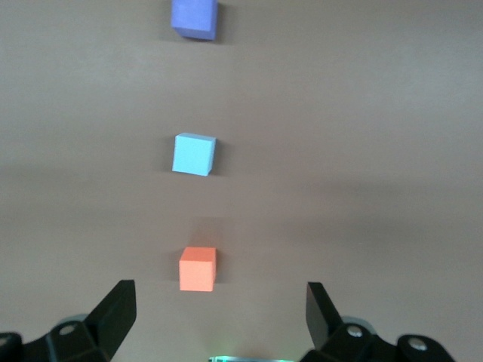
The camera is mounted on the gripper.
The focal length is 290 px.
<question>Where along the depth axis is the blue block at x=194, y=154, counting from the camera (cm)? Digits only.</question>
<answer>48.7</answer>
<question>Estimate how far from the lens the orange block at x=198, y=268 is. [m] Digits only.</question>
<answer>0.543</answer>
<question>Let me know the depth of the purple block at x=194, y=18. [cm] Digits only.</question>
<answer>43.9</answer>
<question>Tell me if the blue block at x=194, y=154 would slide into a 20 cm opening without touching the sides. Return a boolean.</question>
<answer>true</answer>
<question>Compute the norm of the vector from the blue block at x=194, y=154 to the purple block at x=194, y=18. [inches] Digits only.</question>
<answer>8.2</answer>
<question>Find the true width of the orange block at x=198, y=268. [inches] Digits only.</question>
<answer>2.7</answer>
